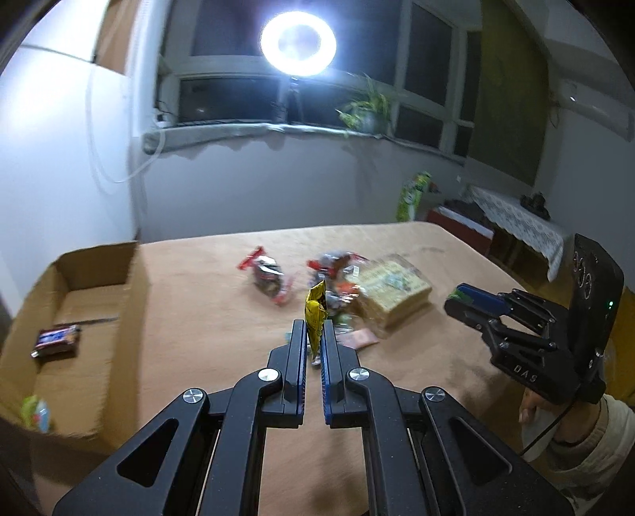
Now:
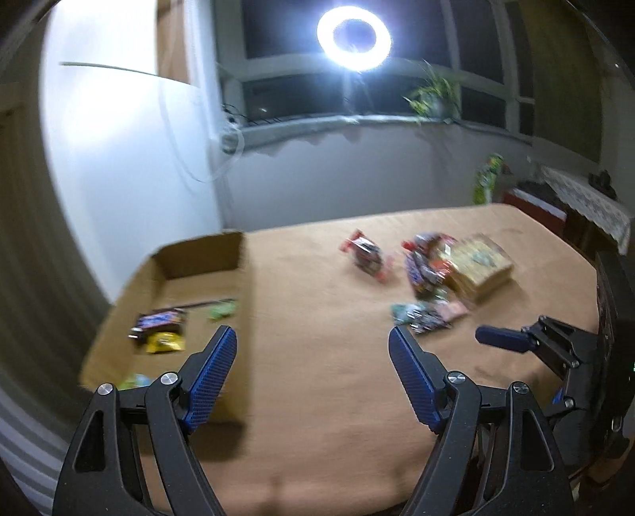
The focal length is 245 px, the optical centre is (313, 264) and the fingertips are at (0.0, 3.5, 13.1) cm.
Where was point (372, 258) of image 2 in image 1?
[270, 279]
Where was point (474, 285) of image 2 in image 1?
[383, 312]
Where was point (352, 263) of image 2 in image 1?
[250, 283]
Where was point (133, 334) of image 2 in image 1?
[35, 352]
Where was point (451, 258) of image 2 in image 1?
[359, 281]
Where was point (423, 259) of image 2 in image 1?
[327, 281]
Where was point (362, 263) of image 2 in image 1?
[260, 283]
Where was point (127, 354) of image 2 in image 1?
[31, 374]
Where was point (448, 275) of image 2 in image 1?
[354, 299]
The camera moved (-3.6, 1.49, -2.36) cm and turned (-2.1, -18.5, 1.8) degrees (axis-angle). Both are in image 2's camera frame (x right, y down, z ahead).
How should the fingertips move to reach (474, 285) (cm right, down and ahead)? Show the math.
Same point in image 1: (383, 312)
Lens distortion: too large to triangulate
Depth ≈ 24.9 cm
Right of the camera ≈ 19.5 cm
Down from the camera ≈ 2.5 cm
From the fingertips = (right, down, depth) − fingertips = (19.5, 2.5, 24.9) − (0.0, 3.5, 13.1) = (19.5, -1.0, 11.8) cm
If I closed now, would that point be between the fingertips? no
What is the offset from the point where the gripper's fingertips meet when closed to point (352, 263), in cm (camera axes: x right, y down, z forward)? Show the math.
Same point in image 1: (250, 283)
Lens distortion: too large to triangulate
Depth ≈ 35.9 cm
Right of the camera = (x − centre x) × depth ÷ focal length = (352 − 313) × 35.9 ÷ 245 = 5.7 cm
Down from the camera = (y − centre y) × depth ÷ focal length = (263 − 264) × 35.9 ÷ 245 = -0.1 cm
From the fingertips = (right, down, depth) − fingertips = (5.7, -0.1, 35.9) − (0.0, 3.5, 13.1) = (5.7, -3.6, 22.8) cm
If I closed now, would that point be between the fingertips? no
